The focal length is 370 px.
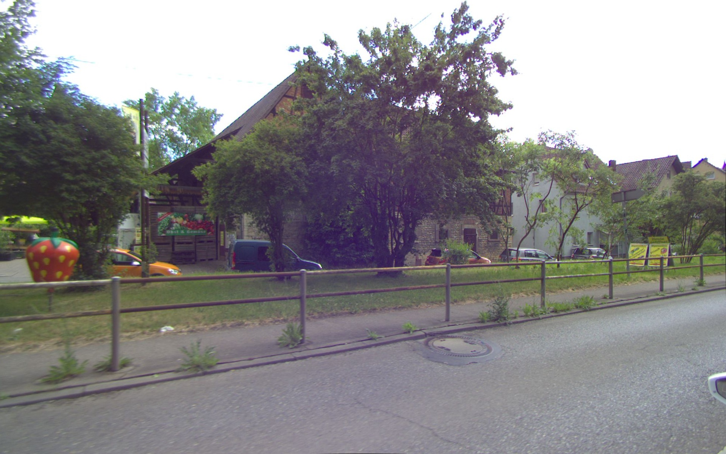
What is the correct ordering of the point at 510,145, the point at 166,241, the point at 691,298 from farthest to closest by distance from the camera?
the point at 166,241
the point at 510,145
the point at 691,298

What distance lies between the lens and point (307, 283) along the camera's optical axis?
899 cm

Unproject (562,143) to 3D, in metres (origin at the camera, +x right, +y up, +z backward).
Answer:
(6.74, 2.84, -12.78)

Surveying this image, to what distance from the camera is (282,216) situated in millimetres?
10558

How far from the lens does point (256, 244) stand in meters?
14.8

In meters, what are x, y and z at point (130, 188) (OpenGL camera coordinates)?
(-5.28, 0.89, -8.33)

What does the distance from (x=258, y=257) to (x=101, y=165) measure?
299 inches

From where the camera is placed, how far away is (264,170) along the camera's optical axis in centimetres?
925

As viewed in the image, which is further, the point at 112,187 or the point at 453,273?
the point at 453,273

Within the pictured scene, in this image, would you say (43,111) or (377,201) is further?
(377,201)

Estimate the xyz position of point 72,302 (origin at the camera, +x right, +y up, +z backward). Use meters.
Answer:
(-5.40, -1.29, -6.86)

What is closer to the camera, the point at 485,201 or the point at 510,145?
the point at 485,201

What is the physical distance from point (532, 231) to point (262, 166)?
3135cm

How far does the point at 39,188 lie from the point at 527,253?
2110 centimetres

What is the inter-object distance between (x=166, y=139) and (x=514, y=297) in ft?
186

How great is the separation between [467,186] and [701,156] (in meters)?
68.6

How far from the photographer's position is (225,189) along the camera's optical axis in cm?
907

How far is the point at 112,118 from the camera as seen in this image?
7.68m

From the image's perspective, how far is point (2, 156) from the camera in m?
6.94

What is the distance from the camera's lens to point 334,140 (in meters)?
9.18

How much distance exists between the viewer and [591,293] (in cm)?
904

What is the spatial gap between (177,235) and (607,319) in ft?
71.7

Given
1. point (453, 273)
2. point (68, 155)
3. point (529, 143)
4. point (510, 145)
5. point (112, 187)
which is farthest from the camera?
point (510, 145)
